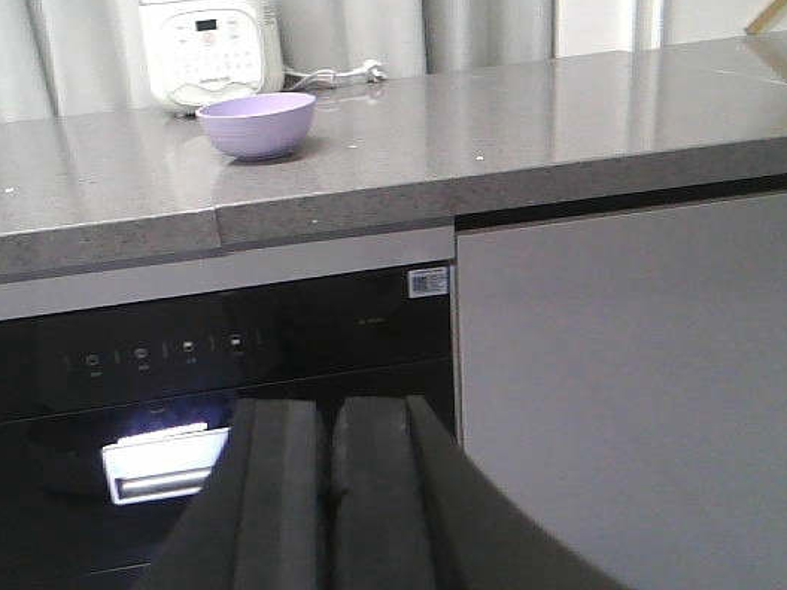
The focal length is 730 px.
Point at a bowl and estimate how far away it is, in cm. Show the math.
Location: (258, 127)
Edge pixels: (206, 133), (310, 121)
Size in the image = √((310 − 206)² + (133 − 121)²) = 105 px
Real size ≈ 11.3 cm
Distance from the camera = focal length × real size ÷ size in the image = 730 × 11.3 ÷ 105 = 78.6 cm
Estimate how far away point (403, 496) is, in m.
0.089
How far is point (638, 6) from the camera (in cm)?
126.8
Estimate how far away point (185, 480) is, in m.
0.796
